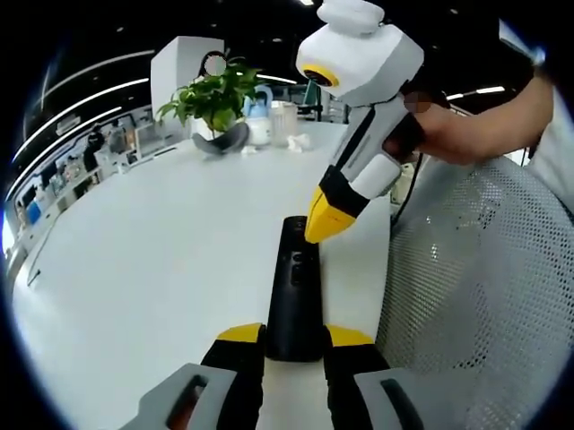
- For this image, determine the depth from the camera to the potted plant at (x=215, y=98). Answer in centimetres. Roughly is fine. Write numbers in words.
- Forty-three centimetres.
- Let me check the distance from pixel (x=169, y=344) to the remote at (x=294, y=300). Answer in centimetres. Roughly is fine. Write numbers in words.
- Eleven centimetres.
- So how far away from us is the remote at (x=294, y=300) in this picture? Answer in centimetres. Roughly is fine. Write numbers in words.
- Thirteen centimetres.
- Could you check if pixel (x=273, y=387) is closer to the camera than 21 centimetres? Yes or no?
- Yes.
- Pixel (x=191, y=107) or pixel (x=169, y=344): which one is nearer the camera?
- Pixel (x=169, y=344).
